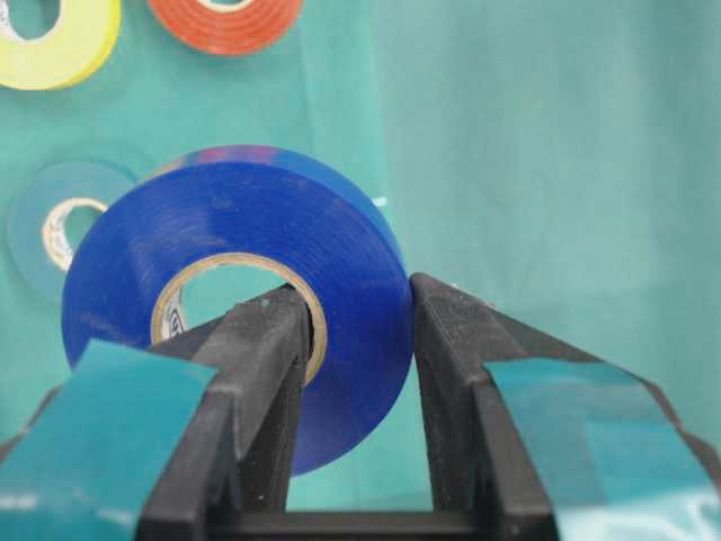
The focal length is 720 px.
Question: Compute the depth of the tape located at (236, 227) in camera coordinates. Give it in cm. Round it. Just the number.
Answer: 14

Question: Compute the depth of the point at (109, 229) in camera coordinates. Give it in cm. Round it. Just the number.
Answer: 14

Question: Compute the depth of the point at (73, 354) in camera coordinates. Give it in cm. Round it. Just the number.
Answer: 15

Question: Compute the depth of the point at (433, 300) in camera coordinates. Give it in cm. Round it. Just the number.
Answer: 13

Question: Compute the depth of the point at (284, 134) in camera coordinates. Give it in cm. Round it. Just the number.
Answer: 36

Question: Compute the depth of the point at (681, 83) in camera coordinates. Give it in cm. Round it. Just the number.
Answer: 37

